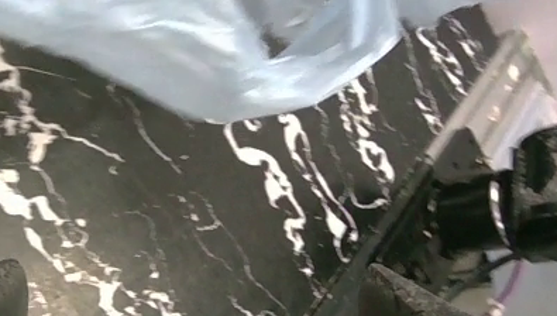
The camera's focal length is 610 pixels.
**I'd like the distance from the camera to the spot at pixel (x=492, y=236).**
Looks like 47.5cm.

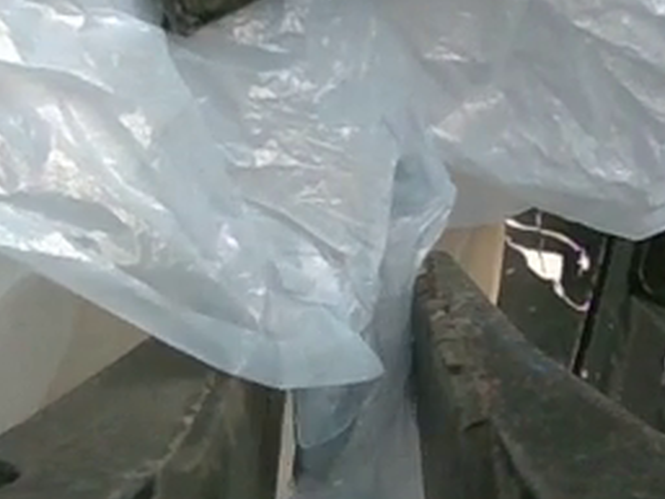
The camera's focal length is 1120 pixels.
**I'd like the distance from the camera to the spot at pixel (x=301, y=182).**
Looks like 10.9cm.

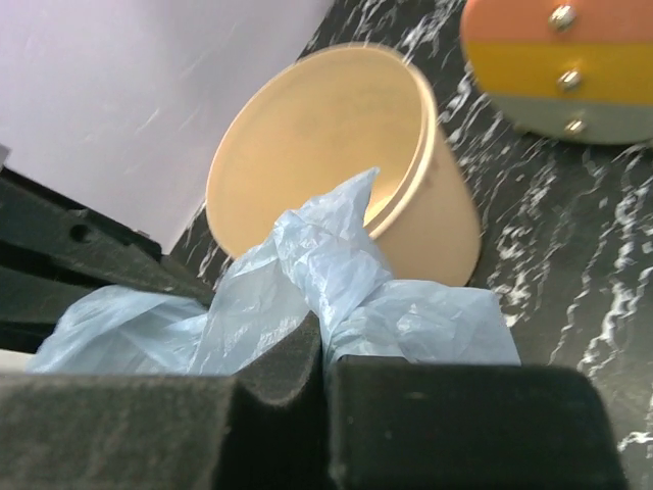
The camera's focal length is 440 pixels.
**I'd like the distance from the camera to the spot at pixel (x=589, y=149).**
Looks like 51.0cm.

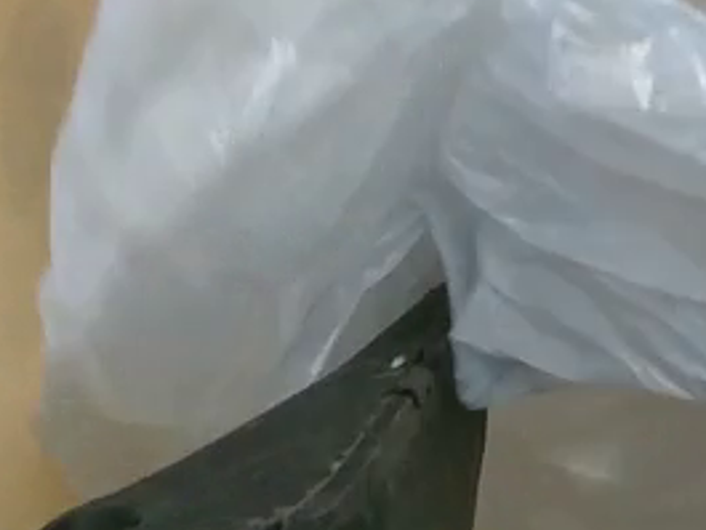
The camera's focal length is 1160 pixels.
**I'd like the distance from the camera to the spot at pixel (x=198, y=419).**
Looks like 13.9cm.

